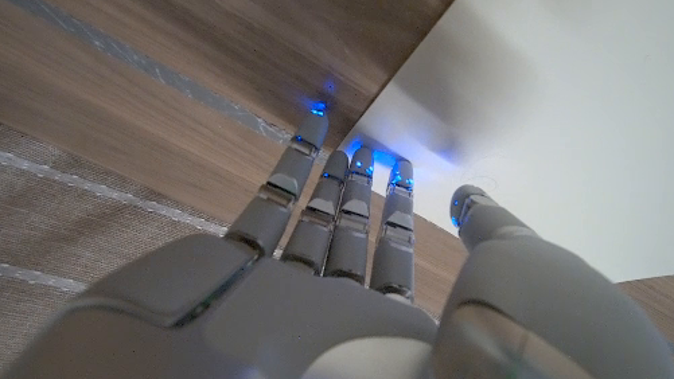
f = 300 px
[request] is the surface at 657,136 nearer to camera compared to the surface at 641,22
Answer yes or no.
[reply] no
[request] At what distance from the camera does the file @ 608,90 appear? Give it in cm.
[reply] 10.5 cm
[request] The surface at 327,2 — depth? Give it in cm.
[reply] 12.3 cm
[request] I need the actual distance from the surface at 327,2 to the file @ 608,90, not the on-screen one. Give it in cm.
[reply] 11.2 cm
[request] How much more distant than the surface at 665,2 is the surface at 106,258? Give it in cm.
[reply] 30.8 cm
